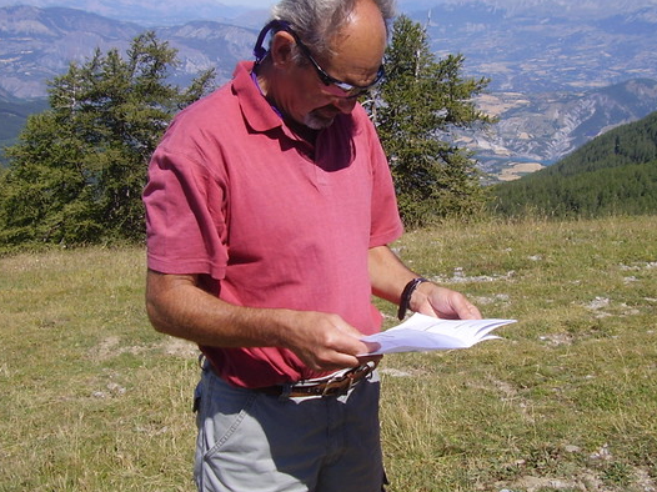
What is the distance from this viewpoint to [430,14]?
1033cm

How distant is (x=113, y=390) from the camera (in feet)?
20.5

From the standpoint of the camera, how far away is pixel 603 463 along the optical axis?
4.04 meters

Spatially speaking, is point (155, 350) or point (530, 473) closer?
point (530, 473)

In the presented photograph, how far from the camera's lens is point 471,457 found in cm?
425

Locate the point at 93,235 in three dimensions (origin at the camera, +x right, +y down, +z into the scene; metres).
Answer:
(-10.81, -0.51, 30.70)

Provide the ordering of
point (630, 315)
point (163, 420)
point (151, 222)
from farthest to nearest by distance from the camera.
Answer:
point (630, 315) > point (163, 420) > point (151, 222)

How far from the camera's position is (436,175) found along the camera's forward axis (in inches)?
973

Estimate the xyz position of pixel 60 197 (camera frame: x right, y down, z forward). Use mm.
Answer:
(-12499, -2275, 31175)

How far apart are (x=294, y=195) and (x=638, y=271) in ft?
26.3

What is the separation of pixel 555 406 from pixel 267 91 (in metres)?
3.85

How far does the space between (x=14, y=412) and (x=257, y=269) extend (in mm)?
4736

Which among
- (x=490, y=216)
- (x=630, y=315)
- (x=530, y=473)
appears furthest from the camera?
(x=490, y=216)

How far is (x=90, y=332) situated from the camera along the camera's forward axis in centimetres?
809

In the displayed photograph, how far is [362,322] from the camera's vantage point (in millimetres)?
2176

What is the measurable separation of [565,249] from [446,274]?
2.10 meters

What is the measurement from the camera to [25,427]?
541cm

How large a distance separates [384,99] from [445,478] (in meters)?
22.1

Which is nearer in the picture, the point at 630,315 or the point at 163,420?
the point at 163,420

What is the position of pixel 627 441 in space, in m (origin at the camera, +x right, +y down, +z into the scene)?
(1.97, 1.29, 4.27)

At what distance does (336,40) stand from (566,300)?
660cm

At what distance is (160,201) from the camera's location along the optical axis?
1797mm

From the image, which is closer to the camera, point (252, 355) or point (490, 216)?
point (252, 355)
